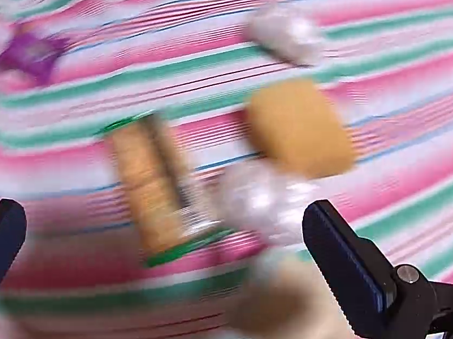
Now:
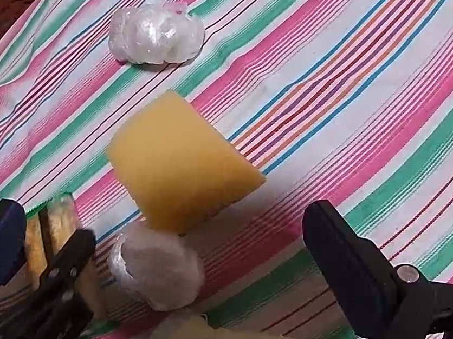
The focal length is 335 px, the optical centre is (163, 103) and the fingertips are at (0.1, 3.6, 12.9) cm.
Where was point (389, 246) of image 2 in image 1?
[413, 244]
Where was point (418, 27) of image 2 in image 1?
out of view
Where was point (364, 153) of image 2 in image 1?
[411, 180]
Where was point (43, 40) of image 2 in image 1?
out of view
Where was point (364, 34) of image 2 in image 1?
[427, 111]
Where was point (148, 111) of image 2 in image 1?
[285, 85]
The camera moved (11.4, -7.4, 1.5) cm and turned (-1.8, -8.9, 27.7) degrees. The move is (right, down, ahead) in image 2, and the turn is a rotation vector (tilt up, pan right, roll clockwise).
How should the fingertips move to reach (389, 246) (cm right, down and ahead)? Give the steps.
Match in image 1: (413, 244)
Lens distortion: too large to triangulate
Depth: about 12.1 cm
Right of the camera: about 10.8 cm
Down from the camera: about 6.8 cm
Offset = (right, down, depth) - fingertips = (10.8, 6.8, 12.1) - (0.1, 3.6, 12.9) = (10.7, 3.2, -0.8) cm
Would the fingertips close on that exact spot? no
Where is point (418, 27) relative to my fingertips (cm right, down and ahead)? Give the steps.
Match in image 1: out of view, so can't triangulate
Depth: about 15.2 cm
Right of the camera: about 15.2 cm
Down from the camera: about -4.5 cm
Offset = (right, down, depth) - fingertips = (15.2, -4.5, 15.2) - (0.1, 3.6, 12.9) = (15.1, -8.1, 2.3) cm
Would the fingertips close on that exact spot? no
